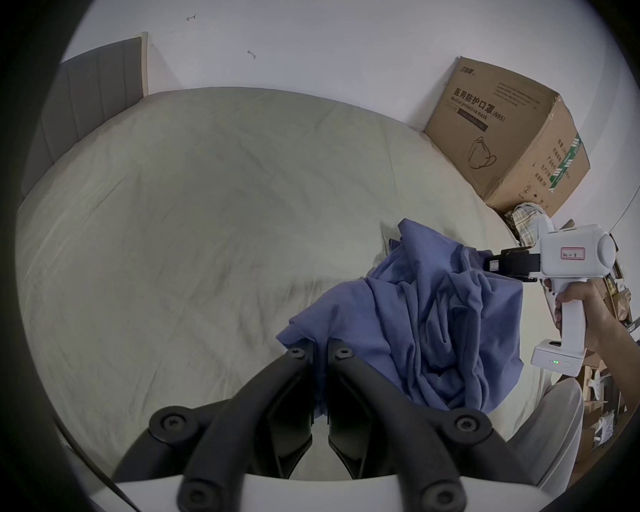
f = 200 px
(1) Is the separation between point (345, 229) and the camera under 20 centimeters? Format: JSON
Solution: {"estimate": false}
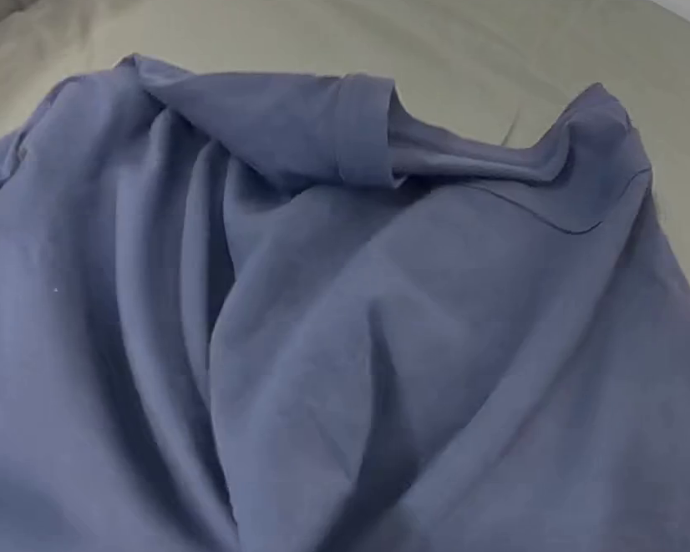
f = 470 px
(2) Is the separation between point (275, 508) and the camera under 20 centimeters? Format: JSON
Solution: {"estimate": true}
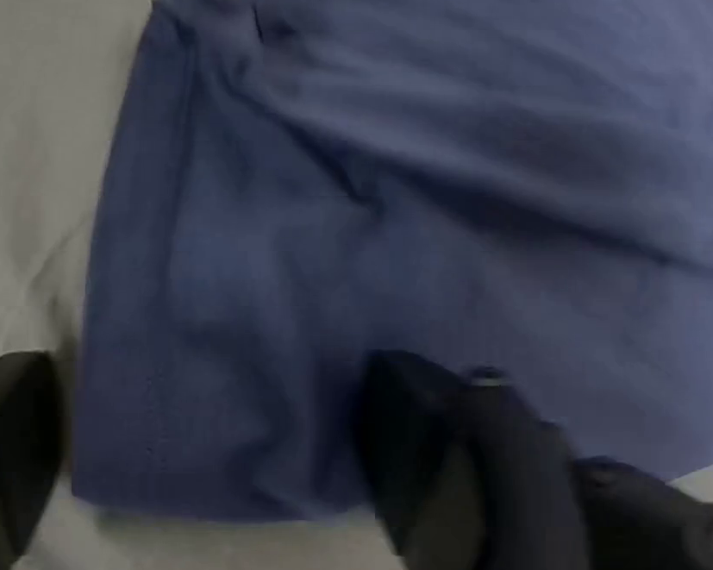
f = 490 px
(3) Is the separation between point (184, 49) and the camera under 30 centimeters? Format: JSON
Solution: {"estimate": true}
